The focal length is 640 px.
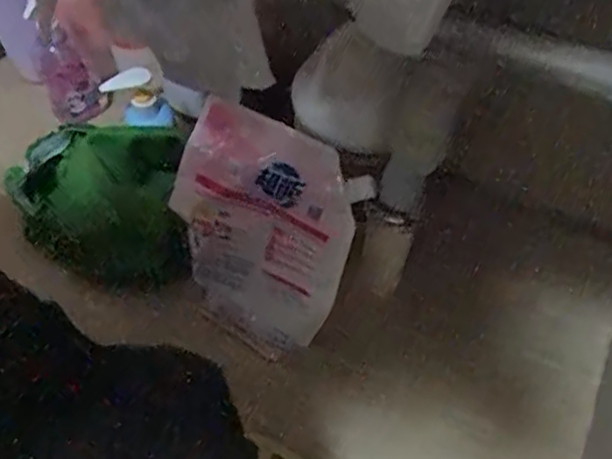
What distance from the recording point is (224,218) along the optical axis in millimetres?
669

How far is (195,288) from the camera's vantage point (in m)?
0.71

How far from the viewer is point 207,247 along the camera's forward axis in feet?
2.27

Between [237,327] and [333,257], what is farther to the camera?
[237,327]

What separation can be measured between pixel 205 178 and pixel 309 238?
0.13m

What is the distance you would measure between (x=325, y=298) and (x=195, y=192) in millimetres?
173

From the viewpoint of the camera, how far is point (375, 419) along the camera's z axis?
686 millimetres

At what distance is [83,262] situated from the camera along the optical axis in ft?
2.48

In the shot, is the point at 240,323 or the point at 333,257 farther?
the point at 240,323

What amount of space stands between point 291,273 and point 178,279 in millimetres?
138

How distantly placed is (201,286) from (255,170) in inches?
6.24

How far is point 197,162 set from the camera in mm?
661

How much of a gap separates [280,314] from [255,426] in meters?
0.12

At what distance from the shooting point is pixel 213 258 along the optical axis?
2.277 ft

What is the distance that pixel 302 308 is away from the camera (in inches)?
26.80

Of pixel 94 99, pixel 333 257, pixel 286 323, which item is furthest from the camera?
pixel 94 99

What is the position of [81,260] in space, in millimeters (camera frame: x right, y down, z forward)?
(-262, 36, 754)

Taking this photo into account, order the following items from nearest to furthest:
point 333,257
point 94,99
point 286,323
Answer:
point 333,257 < point 286,323 < point 94,99

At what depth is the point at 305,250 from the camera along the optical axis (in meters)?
0.64

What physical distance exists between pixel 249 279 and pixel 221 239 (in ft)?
0.17

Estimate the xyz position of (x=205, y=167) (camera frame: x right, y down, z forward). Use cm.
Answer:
(-10.3, -6.3, 66.0)

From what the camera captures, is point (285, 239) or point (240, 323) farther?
point (240, 323)

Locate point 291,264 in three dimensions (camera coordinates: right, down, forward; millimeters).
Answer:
(-15, 36, 661)
